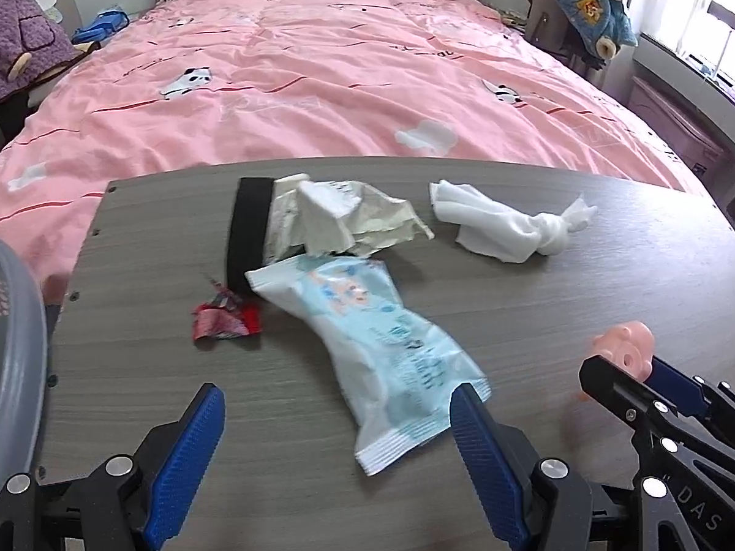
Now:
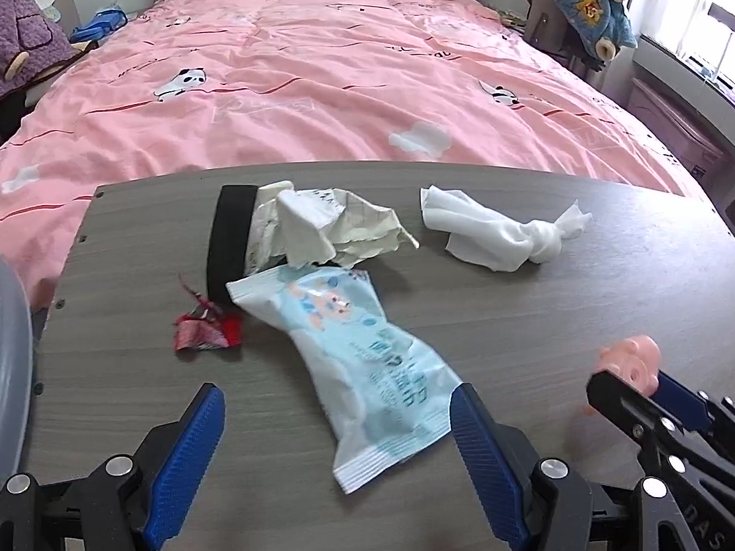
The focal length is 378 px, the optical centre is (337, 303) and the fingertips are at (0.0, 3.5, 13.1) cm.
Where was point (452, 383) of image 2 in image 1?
[467, 369]
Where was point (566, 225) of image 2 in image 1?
[572, 218]
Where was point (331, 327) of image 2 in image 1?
[351, 313]
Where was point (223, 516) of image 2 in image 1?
[241, 503]
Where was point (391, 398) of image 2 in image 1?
[412, 381]
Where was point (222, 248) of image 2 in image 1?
[240, 238]
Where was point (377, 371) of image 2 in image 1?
[398, 355]
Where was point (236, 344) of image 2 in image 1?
[256, 332]
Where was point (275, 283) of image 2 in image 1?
[295, 272]
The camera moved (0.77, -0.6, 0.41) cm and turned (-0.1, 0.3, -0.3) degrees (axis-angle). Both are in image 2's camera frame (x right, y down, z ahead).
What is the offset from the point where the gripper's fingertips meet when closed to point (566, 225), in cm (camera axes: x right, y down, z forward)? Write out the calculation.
In image 1: (572, 218)
Lens distortion: too large to triangulate
Depth by eye: about 21.6 cm
Right of the camera: about 15.3 cm
Down from the camera: about -5.2 cm
Offset = (right, down, depth) - fingertips = (15.3, -5.2, 21.6) - (0.0, 3.5, 13.1) = (15.3, -8.7, 8.5) cm
Would the fingertips close on that exact spot? no
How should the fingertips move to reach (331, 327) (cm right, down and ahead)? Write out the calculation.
In image 1: (351, 313)
Lens distortion: small
Corrected for the turn = (351, 313) rotated by (0.1, -0.3, 0.3) degrees = (349, 312)
Disparity in x = 349 - 331 = 18 px
Pixels from centre = 349 - 337 = 12 px
Depth = (focal length * move right - pixels from centre * move ahead) / disparity = (378 * 0.77 - 12 * 0.41) / 18 = (291.06 - 4.92) / 18 = 286.14 / 18 = 15.9 cm
Right of the camera = (x - centre x) * depth / focal length = (331 - 337) * 15.9 / 378 = -0.3 cm
Down from the camera = (y - centre y) * depth / focal length = (327 - 303) * 15.9 / 378 = 1.0 cm
Offset = (right, down, depth) - fingertips = (-0.3, 1.0, 15.9) - (0.0, 3.5, 13.1) = (-0.3, -2.5, 2.8) cm
Would the fingertips close on that exact spot? no
